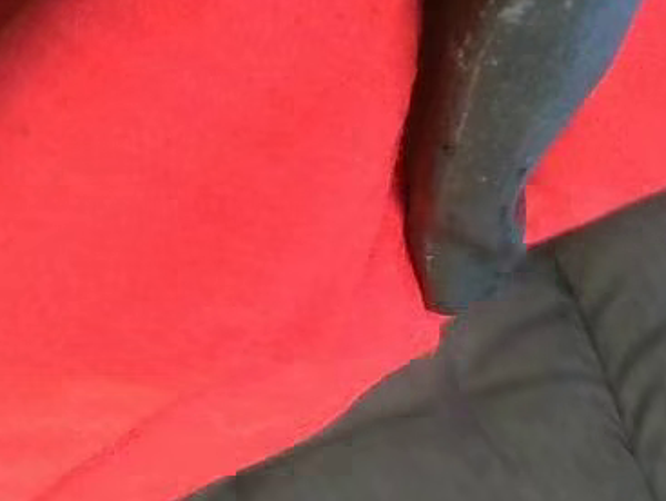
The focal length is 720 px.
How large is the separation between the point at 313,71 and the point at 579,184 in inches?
2.00

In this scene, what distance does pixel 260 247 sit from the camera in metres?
0.064

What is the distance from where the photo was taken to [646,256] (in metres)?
0.717

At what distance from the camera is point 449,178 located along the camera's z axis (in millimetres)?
67

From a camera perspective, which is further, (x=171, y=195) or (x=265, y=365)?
(x=265, y=365)

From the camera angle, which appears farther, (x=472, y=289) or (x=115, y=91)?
(x=472, y=289)

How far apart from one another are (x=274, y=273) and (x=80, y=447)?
30mm

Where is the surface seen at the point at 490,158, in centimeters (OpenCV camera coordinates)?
(1.4, -0.8, 6.5)

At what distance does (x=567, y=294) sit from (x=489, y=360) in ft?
0.360

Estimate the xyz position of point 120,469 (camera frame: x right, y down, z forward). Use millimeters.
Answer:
(-30, 31, 97)

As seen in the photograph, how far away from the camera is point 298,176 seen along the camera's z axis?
0.202 feet

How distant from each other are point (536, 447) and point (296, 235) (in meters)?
0.665

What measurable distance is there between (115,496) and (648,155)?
0.089 metres

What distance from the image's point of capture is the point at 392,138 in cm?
6.4

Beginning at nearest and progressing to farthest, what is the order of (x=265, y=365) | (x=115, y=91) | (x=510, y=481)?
(x=115, y=91)
(x=265, y=365)
(x=510, y=481)

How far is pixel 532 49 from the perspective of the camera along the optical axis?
2.21 inches

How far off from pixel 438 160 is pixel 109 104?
0.028 m

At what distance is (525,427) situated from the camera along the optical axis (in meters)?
0.678

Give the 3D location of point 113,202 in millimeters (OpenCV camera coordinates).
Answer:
(-18, -4, 59)

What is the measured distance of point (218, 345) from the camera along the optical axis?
70 millimetres

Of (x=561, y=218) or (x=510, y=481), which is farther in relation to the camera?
(x=510, y=481)

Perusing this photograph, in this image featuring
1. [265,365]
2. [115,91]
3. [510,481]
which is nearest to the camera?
[115,91]

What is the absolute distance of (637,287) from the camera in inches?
28.18
